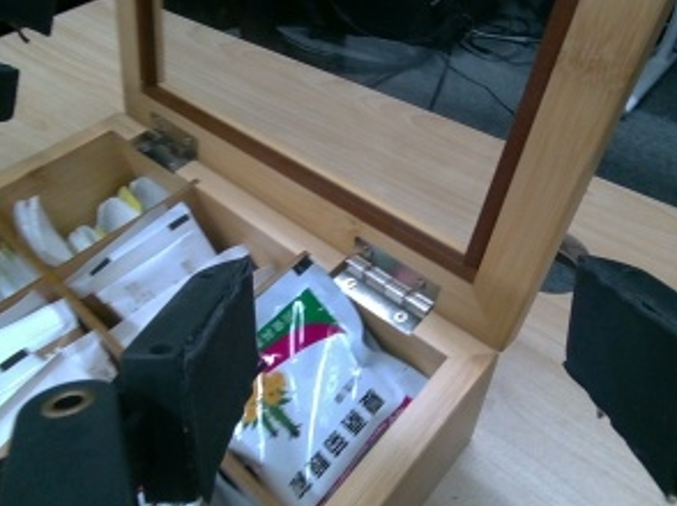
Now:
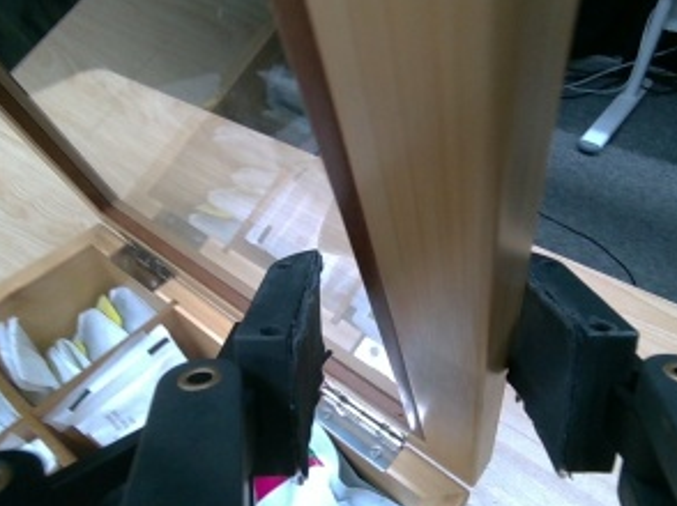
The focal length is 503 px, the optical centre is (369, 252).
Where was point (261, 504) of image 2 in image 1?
[281, 367]
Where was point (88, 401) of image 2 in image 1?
[108, 269]
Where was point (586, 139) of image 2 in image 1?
hidden
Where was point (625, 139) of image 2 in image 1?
[654, 104]
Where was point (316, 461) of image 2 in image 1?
[339, 329]
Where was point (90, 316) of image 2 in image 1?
[110, 204]
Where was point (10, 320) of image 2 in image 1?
[31, 199]
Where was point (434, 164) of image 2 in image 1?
moved
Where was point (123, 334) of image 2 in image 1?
[143, 219]
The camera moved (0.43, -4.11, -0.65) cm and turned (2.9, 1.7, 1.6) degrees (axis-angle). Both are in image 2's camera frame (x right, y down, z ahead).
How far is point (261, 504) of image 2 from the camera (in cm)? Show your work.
Match in image 1: (281, 367)
Lens distortion: small
Corrected for the turn = (281, 367) rotated by (-2.9, -1.7, -1.6) degrees = (268, 398)
Shift in y = 398 − 504 = -106 px
Pixels from centre = 398 − 252 = 146 px
Depth = (focal length × move down − pixels from centre × move ahead) / shift = (503 × (-4.11) − 146 × (-0.65)) / (-106) = (-2067.33 − (-94.9)) / (-106) = -1972.43 / (-106) = 18.6 cm
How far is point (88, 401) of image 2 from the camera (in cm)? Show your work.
Match in image 1: (108, 269)
Lens distortion: small
Corrected for the turn = (108, 269) rotated by (-2.9, -1.7, -1.6) degrees = (89, 303)
Shift in y = 303 − 401 = -98 px
Pixels from centre = 303 − 252 = 51 px
Depth = (focal length × move down − pixels from centre × move ahead) / shift = (503 × (-4.11) − 51 × (-0.65)) / (-98) = (-2067.33 − (-33.15)) / (-98) = -2034.18 / (-98) = 20.8 cm
